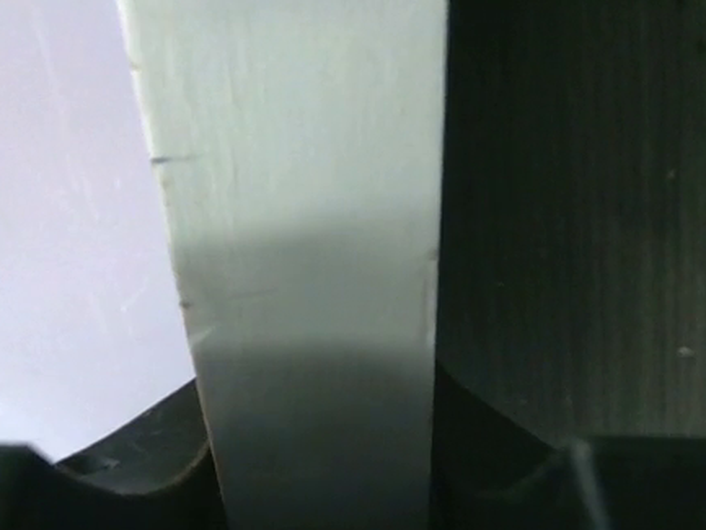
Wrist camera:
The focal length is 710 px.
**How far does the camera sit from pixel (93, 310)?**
53.0 centimeters

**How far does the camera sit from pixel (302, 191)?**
6.0 centimeters

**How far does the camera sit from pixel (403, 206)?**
6.2 centimeters

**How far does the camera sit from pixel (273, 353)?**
6.8 centimeters

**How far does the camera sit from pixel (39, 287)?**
50.6 centimeters

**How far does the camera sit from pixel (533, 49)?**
17.1 centimeters

